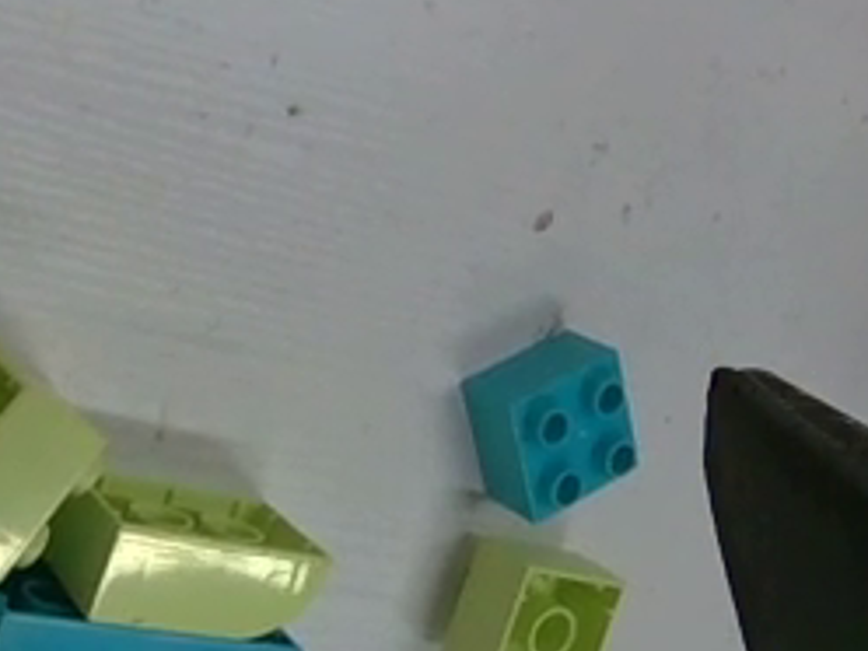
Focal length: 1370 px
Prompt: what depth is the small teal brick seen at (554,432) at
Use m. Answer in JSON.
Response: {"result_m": 0.305}

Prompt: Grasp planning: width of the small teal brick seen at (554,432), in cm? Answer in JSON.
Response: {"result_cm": 3.5}

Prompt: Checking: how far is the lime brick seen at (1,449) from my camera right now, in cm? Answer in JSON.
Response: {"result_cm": 23.3}

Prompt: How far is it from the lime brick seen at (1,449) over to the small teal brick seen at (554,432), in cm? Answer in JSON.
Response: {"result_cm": 12.8}

